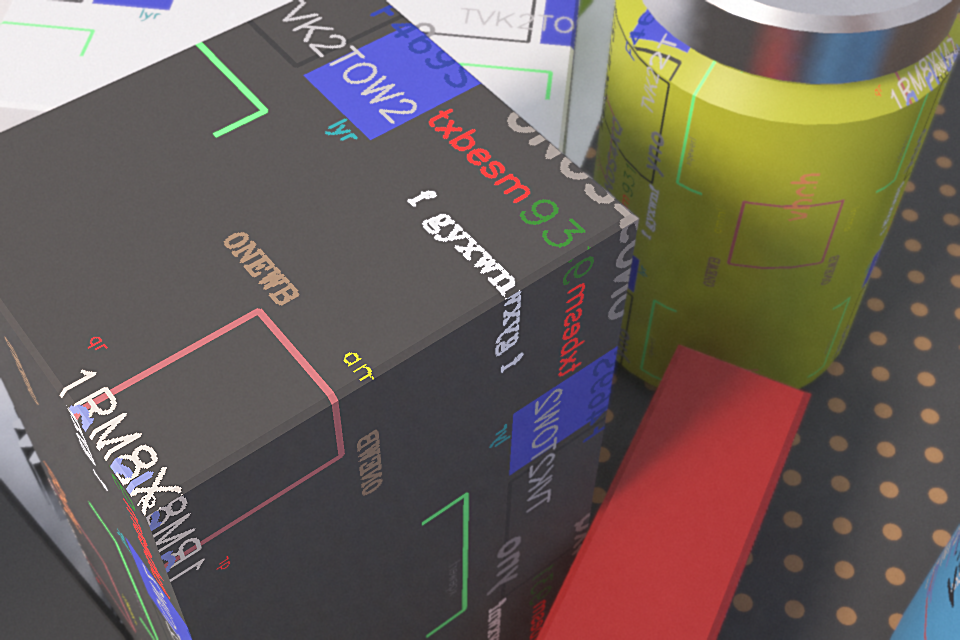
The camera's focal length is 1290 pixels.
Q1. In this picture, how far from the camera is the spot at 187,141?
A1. Approximately 0.176 m

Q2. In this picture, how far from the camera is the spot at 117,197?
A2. Approximately 0.169 m

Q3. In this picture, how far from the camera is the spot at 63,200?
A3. Approximately 0.168 m

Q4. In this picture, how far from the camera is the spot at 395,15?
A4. Approximately 0.193 m

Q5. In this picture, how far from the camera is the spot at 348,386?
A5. Approximately 0.151 m

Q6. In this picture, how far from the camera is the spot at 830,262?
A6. Approximately 0.258 m

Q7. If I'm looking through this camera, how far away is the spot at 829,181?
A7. Approximately 0.237 m

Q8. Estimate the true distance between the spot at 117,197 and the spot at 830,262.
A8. Approximately 0.148 m

